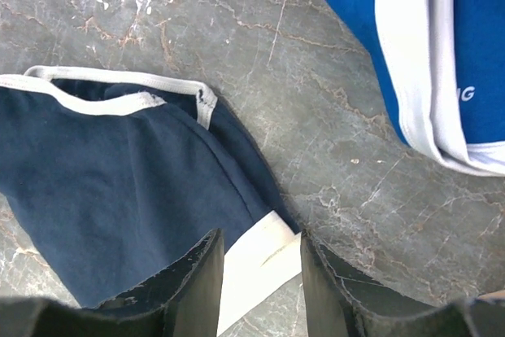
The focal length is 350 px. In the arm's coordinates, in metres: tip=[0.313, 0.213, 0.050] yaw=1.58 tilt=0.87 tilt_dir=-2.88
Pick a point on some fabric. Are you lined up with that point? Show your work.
Fabric: pixel (117, 156)
Going straight down, the gripper lands at: (280, 226)
Error right in the image ≈ -0.099 m
Error up in the image ≈ 0.037 m
Image right, in the arm's axes = (cos(yaw), sin(yaw)) = (cos(1.58), sin(1.58)) = (-0.009, 1.000)
Image up, in the arm's axes = (-sin(yaw), cos(yaw)) = (-1.000, -0.009)
Move = error right × image right + error up × image up = -0.099 × (-0.009, 1.000) + 0.037 × (-1.000, -0.009) = (-0.036, -0.099) m
New position = tip + move = (0.313, 0.213) + (-0.036, -0.099) = (0.277, 0.114) m
Length of the move = √((-0.036)² + (-0.099)²) = 0.105 m
Lined up (within 0.02 m)? 0.105 ≥ 0.02, so no
